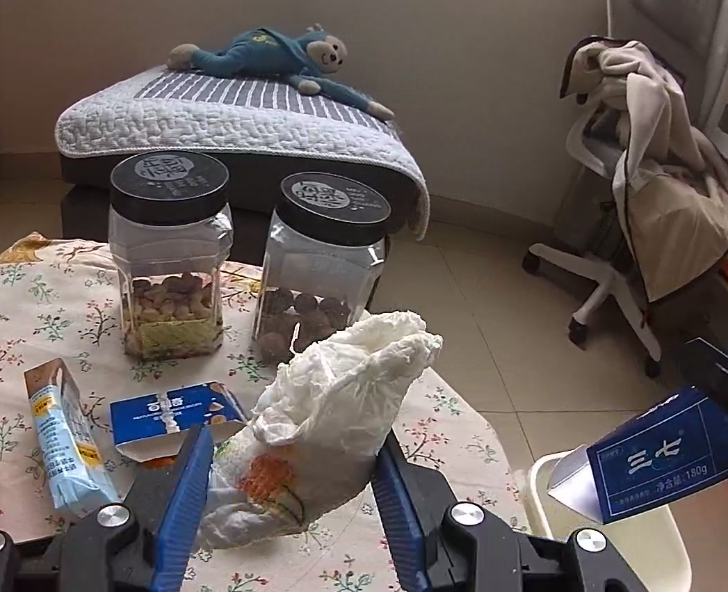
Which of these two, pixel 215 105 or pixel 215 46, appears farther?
pixel 215 46

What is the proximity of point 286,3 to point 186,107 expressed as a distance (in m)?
0.599

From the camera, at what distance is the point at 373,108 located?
0.730 m

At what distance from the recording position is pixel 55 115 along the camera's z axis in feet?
3.023

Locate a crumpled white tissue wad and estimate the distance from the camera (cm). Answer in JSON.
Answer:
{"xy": [334, 417], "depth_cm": 10.5}

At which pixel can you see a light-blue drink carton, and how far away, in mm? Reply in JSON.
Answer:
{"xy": [65, 433], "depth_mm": 215}

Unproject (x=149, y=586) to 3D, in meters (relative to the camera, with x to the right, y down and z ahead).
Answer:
(-0.034, 0.048, 0.053)

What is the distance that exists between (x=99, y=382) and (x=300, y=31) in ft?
3.341

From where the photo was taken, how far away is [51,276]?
37.0 cm

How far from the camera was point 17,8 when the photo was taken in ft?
2.239

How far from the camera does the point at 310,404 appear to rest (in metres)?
0.108

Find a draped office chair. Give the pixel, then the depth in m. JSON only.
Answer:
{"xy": [646, 195], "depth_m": 0.809}

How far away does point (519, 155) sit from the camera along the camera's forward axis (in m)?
1.303

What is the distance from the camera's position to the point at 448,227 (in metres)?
1.385

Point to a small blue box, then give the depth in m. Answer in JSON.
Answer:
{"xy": [174, 417], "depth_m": 0.279}

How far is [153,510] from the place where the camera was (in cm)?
7.1

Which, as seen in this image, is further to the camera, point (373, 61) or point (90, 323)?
point (373, 61)

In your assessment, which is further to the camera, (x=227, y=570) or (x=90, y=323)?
(x=90, y=323)

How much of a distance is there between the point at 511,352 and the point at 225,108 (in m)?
0.790

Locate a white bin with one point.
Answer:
(640, 536)

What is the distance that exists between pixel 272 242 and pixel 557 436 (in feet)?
2.470

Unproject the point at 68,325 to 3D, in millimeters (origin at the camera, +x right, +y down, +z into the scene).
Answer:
(-281, 25, 341)

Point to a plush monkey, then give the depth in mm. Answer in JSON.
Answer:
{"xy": [270, 56], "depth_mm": 764}
